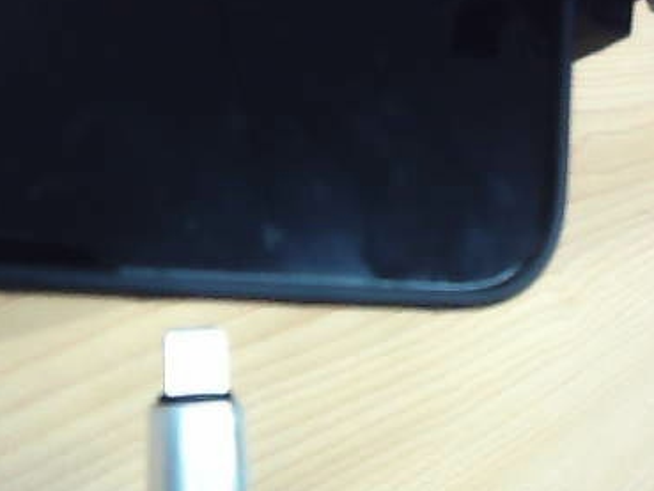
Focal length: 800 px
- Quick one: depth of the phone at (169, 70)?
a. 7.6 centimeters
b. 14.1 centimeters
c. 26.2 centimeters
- a.
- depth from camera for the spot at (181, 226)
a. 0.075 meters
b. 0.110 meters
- a.
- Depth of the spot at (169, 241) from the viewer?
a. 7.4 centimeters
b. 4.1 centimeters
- a.
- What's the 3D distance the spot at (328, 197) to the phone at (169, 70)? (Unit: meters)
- 0.020 meters.
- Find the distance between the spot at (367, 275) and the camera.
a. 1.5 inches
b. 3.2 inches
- b.
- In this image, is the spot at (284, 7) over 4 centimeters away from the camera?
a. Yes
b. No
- a.
